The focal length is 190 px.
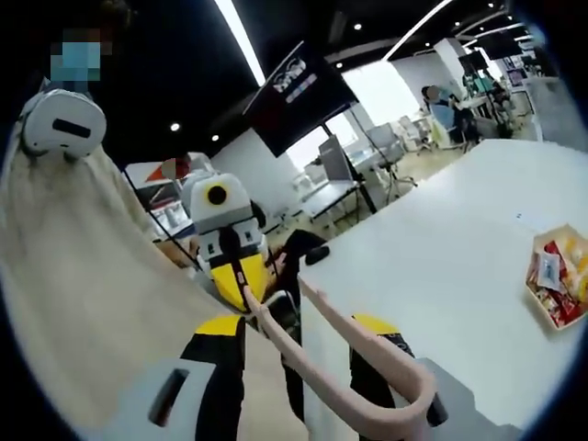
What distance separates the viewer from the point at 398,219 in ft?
1.936

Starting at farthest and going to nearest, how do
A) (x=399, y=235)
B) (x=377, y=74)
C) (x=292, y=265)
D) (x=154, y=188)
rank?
(x=377, y=74) > (x=154, y=188) > (x=292, y=265) > (x=399, y=235)

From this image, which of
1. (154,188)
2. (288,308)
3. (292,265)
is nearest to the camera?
(288,308)

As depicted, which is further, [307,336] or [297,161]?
[297,161]

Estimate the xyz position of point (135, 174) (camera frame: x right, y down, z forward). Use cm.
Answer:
(-227.2, -74.3, 193.3)

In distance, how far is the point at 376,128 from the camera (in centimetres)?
259.0

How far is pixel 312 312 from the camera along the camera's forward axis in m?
0.452

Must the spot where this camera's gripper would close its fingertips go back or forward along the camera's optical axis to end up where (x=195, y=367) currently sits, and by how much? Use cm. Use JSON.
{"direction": "back", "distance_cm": 7.8}

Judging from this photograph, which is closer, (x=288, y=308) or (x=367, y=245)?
(x=367, y=245)

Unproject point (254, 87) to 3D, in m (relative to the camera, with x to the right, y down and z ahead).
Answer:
(-0.853, -2.706, 2.990)

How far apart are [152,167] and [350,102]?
3118 mm

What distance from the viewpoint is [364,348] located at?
6.6cm

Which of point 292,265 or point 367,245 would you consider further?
point 292,265

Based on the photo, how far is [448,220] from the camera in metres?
0.415

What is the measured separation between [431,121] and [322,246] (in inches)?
148.33

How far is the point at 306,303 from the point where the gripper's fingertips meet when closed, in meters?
0.403

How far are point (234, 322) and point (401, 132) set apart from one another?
198.81 inches

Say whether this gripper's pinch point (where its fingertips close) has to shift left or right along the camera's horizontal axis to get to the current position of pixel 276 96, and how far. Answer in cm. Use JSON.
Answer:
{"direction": "left", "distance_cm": 11.6}

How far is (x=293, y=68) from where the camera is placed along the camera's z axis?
61.4 cm

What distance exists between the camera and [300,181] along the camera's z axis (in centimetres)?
272.0

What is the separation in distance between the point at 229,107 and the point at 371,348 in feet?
13.931

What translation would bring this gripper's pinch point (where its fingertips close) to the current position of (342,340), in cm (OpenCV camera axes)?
(7.5, 16.6, 20.0)

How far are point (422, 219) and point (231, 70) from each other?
10.935ft

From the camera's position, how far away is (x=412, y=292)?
324 mm

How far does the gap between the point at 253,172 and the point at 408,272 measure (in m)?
4.565

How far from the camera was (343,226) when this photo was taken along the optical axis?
270.1cm

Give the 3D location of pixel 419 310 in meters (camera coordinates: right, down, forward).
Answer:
(0.220, 0.151, 0.280)
